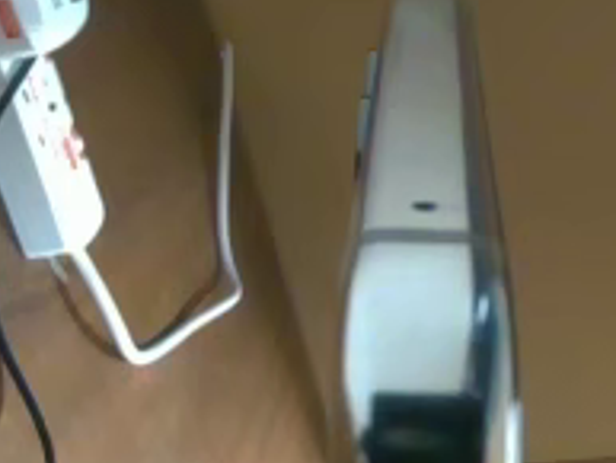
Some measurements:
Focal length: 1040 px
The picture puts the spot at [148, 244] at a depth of 27.3 inches.
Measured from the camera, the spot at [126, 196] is 26.6 inches away.
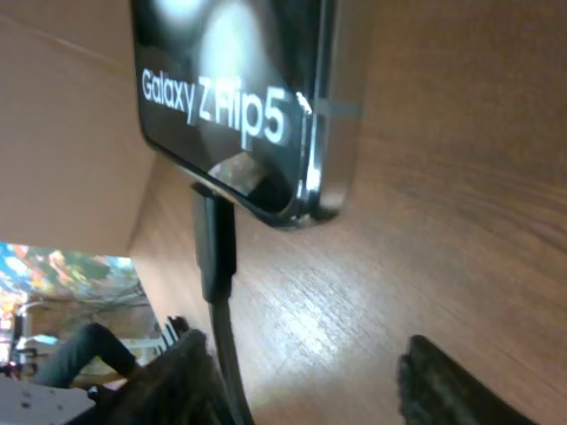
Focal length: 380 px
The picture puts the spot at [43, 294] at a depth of 92.9 inches.
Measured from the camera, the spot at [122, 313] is 100.1 inches away.
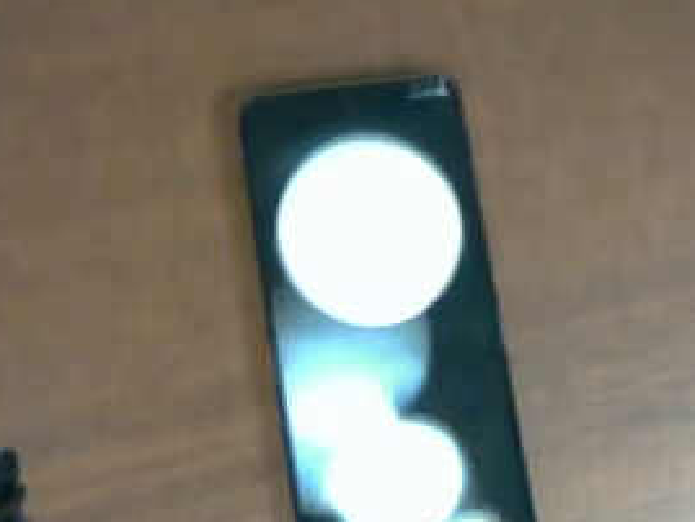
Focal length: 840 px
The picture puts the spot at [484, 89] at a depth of 10.8 inches.
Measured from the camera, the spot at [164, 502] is 10.0 inches away.
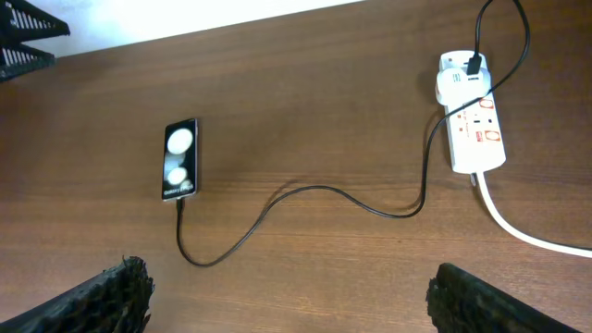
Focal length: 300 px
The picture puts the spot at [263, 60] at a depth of 24.9 inches.
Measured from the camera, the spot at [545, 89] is 17.9 inches away.
